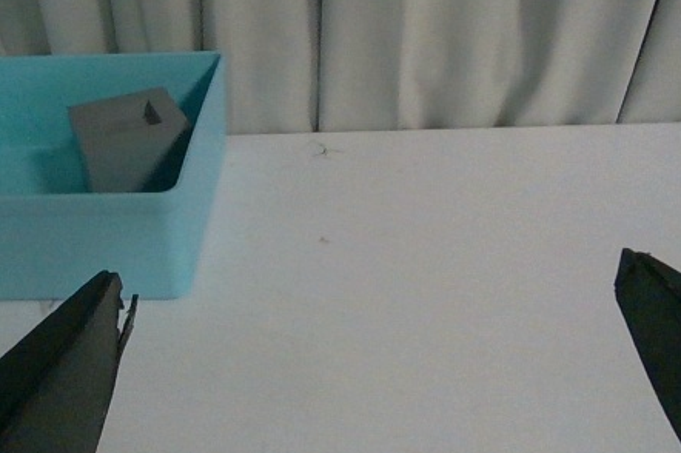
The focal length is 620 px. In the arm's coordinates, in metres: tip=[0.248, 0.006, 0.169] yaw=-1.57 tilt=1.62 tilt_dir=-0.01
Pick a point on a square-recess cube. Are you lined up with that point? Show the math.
Square-recess cube: at (127, 139)
Going straight down, the gripper lands: below the image
Gap right in the image ~ -0.147 m
Gap up in the image ~ 0.355 m
Image right, in the arm's axes = (cos(yaw), sin(yaw)) = (cos(-1.57), sin(-1.57)) = (0.001, -1.000)
Image up, in the arm's axes = (-sin(yaw), cos(yaw)) = (1.000, 0.001)
Move = gap right * image right + gap up * image up = -0.147 * (0.001, -1.000) + 0.355 * (1.000, 0.001) = (0.355, 0.147) m
Goal = tip + move = (0.248, 0.006) + (0.355, 0.147) = (0.603, 0.153) m
Length of the move = sqrt(0.355**2 + 0.147**2) = 0.384 m
Lined up (within 0.02 m)? 0.384 >= 0.02, so no
